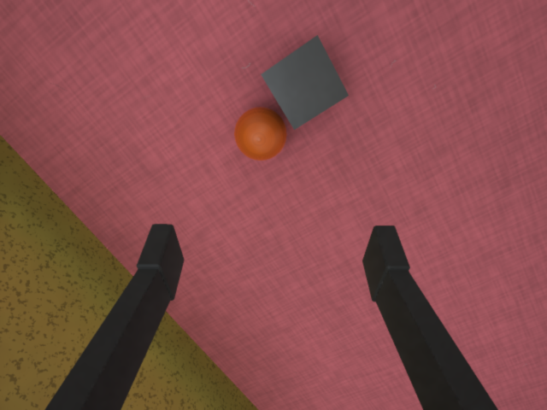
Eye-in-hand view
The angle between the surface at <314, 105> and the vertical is 90 degrees.
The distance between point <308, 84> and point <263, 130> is 4.6 centimetres.
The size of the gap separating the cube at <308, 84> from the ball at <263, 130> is 0.5 centimetres.
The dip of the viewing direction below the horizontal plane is 67 degrees.
